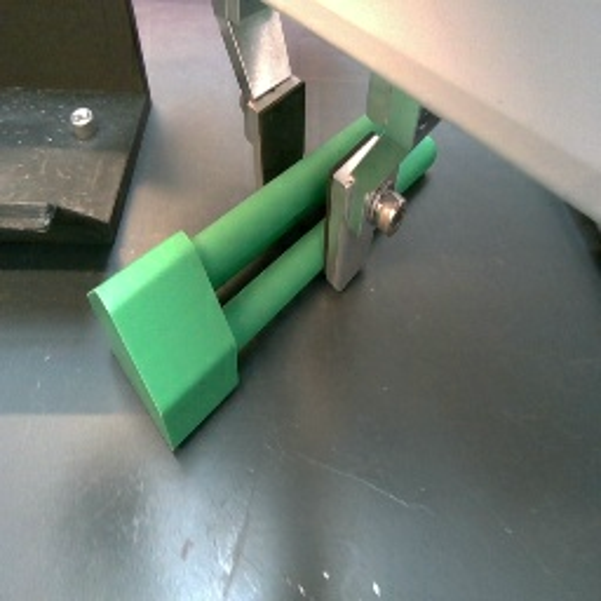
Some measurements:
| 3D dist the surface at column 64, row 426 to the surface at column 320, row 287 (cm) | 9.3 |
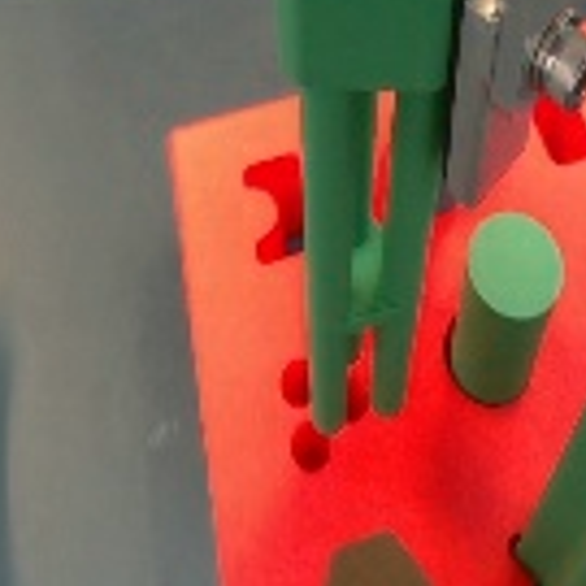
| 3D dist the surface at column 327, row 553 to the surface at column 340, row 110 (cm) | 14.1 |
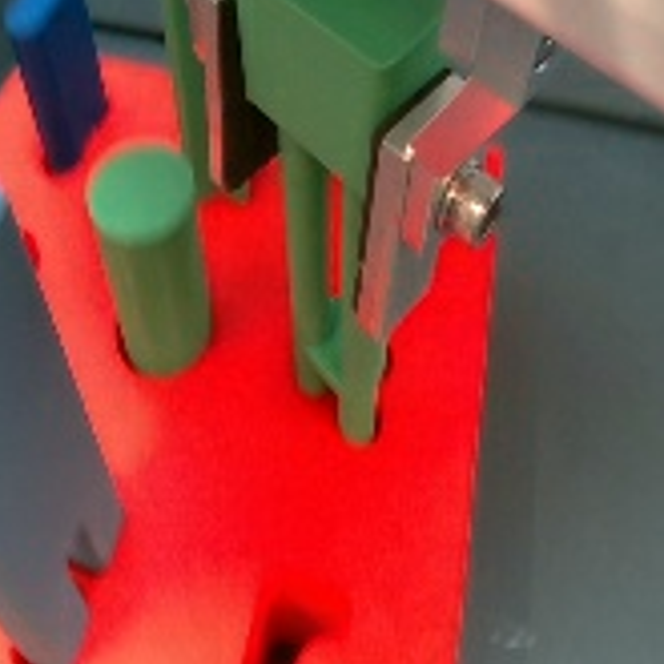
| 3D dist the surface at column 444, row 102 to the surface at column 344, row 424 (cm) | 9.9 |
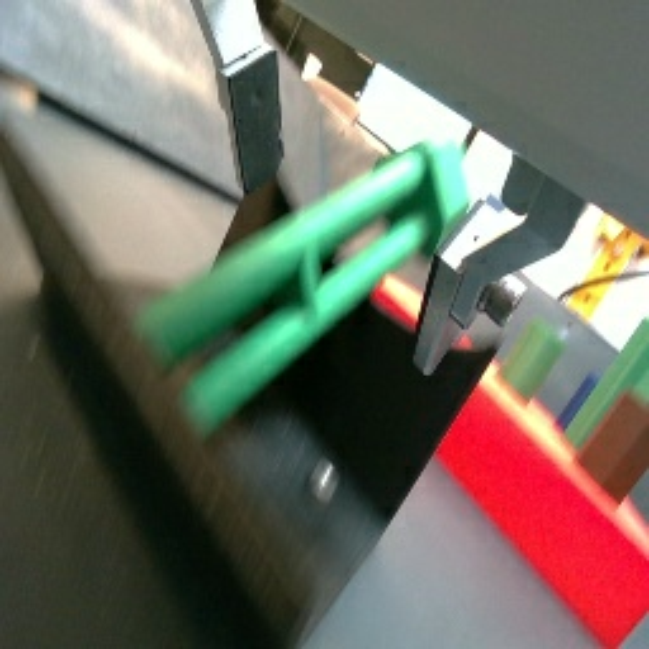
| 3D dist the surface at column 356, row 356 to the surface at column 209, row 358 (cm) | 5.8 |
